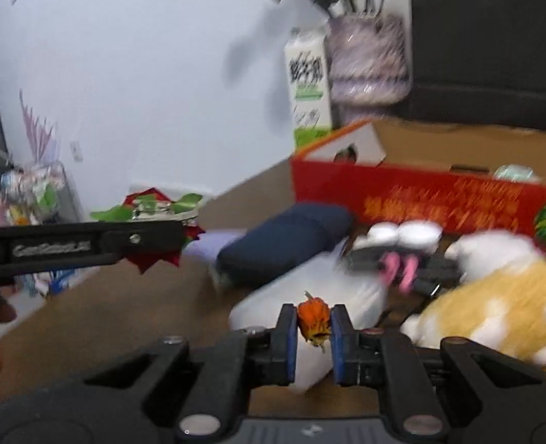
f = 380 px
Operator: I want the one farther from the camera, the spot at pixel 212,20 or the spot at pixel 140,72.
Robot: spot at pixel 140,72
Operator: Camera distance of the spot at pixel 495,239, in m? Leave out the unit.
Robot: 0.235
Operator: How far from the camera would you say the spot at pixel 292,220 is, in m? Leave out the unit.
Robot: 0.337
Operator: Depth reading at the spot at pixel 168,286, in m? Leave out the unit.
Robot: 0.339
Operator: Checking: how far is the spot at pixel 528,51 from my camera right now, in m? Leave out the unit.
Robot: 0.395
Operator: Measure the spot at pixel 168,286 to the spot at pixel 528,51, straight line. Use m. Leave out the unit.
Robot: 0.533
